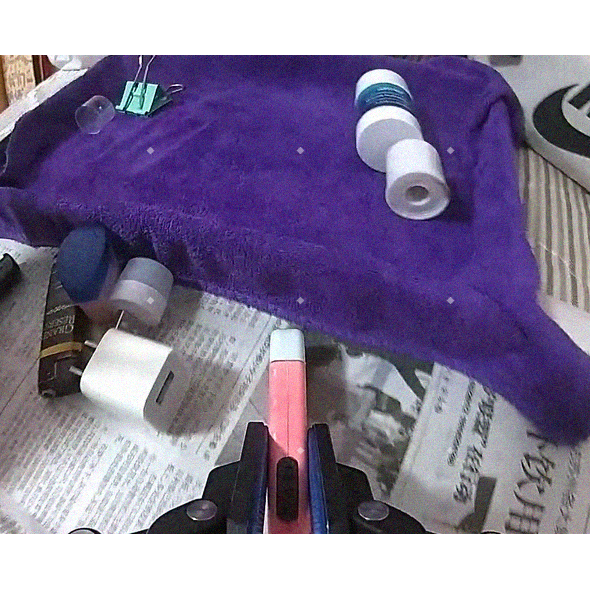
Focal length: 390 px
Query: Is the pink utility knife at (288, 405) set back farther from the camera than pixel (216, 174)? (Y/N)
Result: N
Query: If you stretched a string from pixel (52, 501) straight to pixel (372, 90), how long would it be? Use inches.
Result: 10.1 in
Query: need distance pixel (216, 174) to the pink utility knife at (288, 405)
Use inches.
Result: 5.6 in
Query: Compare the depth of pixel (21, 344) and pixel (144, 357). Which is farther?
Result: pixel (21, 344)
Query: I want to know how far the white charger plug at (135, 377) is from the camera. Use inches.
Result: 4.6 in
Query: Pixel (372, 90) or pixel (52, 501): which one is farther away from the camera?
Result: pixel (372, 90)
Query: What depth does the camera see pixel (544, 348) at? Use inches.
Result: 4.2 in
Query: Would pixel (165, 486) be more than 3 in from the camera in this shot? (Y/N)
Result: Y
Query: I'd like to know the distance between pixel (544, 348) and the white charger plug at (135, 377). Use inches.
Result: 5.2 in
